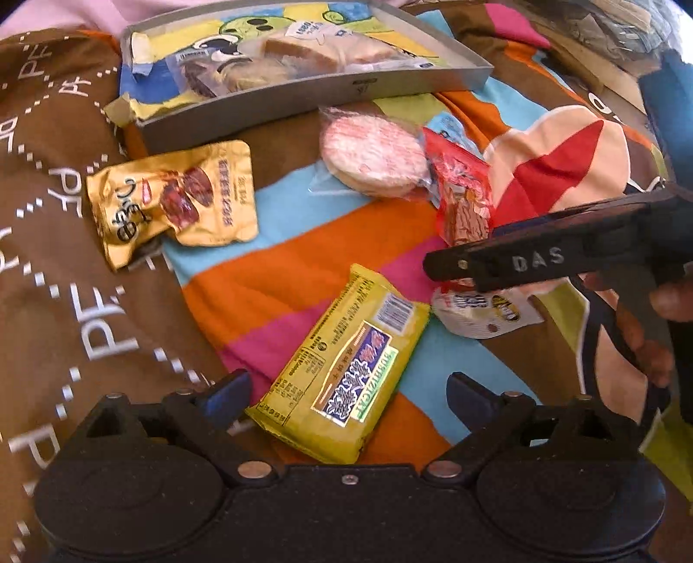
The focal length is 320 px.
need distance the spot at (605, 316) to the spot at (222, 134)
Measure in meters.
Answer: about 0.313 m
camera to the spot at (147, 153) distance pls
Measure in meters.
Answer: about 0.165 m
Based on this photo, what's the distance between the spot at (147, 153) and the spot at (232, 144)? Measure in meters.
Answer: about 0.062 m
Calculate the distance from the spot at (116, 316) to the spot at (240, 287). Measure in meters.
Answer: about 0.067 m
